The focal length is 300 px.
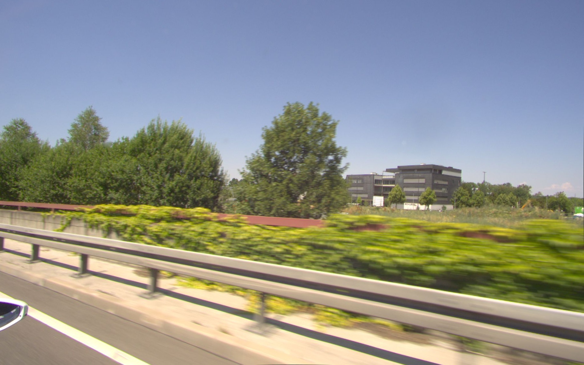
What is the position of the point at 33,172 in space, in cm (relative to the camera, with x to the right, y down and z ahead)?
(-2143, -122, 2468)

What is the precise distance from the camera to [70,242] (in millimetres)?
5529

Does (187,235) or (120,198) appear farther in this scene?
(120,198)

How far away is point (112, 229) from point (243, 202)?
33.2ft

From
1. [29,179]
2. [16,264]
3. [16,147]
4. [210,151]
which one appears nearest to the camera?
[16,264]

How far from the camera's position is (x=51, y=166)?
23679 mm

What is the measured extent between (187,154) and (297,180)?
8.53m

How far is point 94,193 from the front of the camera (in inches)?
765

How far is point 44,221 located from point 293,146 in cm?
1079

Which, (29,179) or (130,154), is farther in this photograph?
(29,179)

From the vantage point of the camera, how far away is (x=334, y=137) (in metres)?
14.9

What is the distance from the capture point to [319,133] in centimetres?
1471

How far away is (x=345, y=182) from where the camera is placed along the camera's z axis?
16.2 metres

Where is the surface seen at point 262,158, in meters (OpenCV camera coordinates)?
(-1.72, -1.65, 17.05)

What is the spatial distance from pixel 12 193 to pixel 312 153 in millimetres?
28401

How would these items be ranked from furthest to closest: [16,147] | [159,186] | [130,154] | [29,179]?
[16,147], [29,179], [130,154], [159,186]

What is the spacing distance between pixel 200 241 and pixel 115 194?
1629 centimetres

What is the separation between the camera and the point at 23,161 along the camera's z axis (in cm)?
2721

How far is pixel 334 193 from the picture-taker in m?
14.9

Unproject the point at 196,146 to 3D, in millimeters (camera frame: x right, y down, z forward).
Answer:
(-6455, -2691, 19999)

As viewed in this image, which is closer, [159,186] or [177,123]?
[159,186]

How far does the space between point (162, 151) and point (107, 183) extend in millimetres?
4200

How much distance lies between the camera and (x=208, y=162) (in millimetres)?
20255
